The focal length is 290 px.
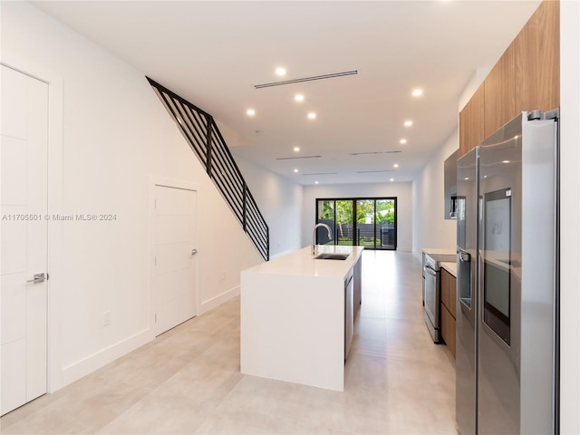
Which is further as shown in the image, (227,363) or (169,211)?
(169,211)

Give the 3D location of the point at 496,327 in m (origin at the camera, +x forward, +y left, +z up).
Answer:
(1.28, -0.90, -0.48)

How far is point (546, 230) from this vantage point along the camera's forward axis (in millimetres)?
1034

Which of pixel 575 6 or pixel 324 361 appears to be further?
pixel 324 361

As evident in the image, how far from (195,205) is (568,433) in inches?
154

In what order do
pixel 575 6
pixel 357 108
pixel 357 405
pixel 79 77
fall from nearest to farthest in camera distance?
pixel 575 6
pixel 357 405
pixel 79 77
pixel 357 108

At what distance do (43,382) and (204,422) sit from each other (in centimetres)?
137

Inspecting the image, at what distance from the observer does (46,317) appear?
2.27 meters

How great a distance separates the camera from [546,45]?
1062mm

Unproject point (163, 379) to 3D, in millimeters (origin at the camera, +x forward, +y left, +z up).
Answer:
(2467, 1072, -1372)

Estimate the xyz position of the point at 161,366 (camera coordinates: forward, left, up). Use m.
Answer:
(2.69, 1.19, -1.38)

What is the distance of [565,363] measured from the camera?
992 mm

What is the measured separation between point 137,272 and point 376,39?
10.8 ft

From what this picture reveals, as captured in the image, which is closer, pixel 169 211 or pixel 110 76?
pixel 110 76

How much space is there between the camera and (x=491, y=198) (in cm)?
131

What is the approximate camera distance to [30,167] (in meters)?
2.15

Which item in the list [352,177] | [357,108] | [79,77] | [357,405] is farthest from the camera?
[352,177]

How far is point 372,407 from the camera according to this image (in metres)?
2.10

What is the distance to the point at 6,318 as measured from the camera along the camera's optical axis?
202cm

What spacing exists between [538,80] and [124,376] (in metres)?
3.35

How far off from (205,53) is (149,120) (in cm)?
105

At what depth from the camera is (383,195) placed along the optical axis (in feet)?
40.3

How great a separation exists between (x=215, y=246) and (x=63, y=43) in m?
2.90
